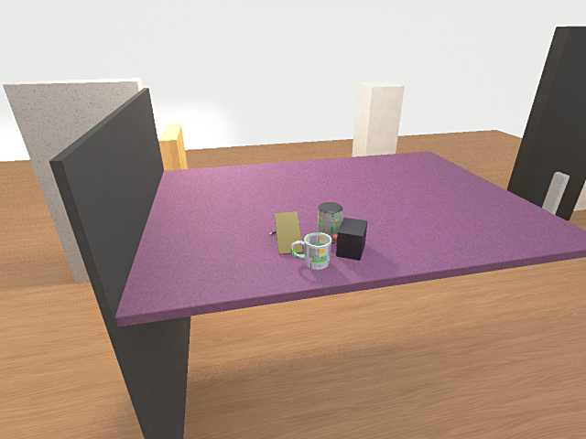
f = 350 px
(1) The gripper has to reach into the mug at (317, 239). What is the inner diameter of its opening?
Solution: 0.068 meters.
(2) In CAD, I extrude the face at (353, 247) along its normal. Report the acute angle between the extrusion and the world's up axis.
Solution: 90°.
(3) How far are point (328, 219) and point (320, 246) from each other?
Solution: 0.139 meters.
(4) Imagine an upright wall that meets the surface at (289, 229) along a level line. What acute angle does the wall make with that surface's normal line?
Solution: 40°.
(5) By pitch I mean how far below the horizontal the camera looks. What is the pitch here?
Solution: 28°.
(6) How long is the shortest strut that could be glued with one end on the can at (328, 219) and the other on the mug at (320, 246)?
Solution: 0.069 meters.
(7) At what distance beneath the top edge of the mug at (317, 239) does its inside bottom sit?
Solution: 0.074 meters.
